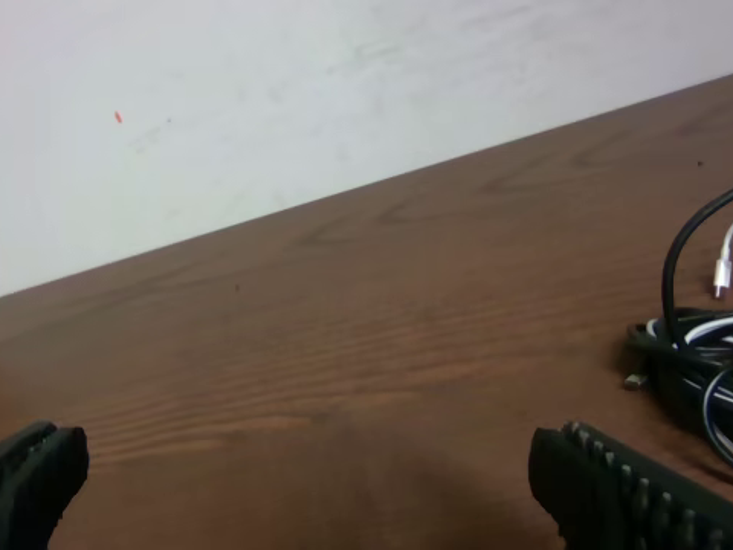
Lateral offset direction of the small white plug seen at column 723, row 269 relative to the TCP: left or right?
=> right
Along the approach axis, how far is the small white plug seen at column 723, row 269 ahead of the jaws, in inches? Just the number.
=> 8.3
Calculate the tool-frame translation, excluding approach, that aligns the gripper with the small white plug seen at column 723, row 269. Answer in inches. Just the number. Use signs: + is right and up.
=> (10.3, -2.4)
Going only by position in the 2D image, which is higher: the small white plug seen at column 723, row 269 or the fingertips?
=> the small white plug seen at column 723, row 269
